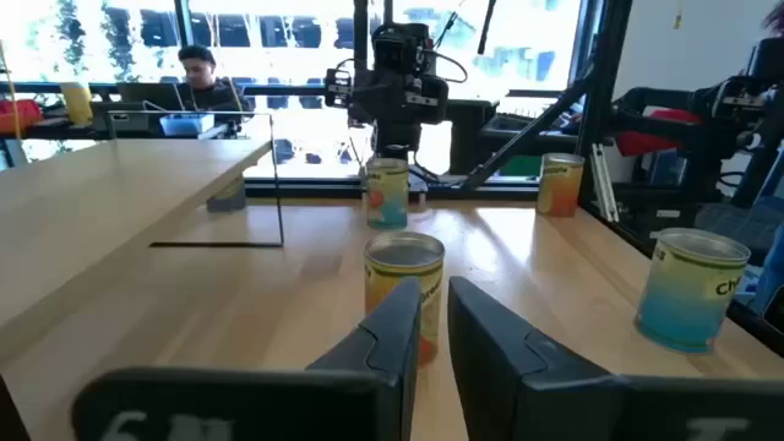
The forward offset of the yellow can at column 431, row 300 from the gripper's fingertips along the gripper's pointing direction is 18cm.
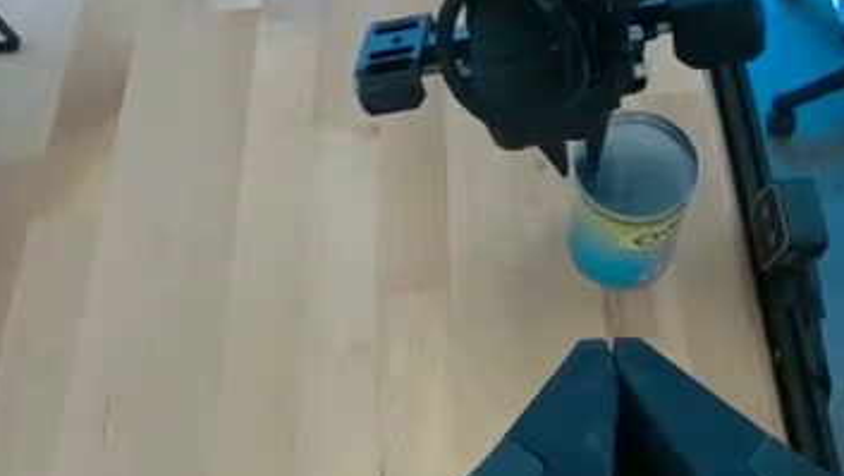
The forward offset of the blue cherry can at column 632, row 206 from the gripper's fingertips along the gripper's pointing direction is 30cm.
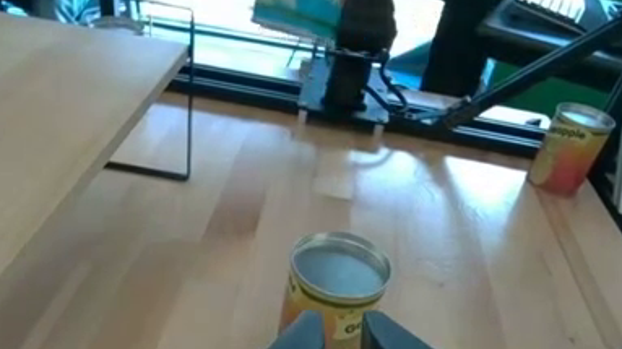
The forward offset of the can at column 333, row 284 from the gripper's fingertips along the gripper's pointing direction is 21cm.
